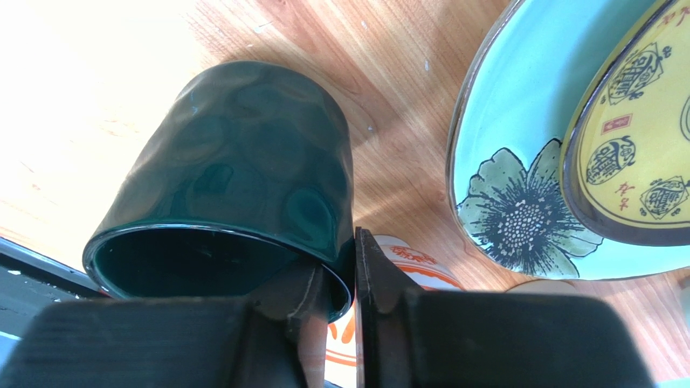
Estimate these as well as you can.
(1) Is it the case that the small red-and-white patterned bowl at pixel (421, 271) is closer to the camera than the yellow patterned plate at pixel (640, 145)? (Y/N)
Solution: N
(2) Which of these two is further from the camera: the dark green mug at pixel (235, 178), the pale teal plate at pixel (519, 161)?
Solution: The pale teal plate, it's more distant.
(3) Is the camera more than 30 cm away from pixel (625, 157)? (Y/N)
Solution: N
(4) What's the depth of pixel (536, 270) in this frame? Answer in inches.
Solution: I'd say 7.3 in.
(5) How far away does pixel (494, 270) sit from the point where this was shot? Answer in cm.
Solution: It's about 25.6 cm away.
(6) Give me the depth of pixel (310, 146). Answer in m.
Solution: I'd say 0.120 m.
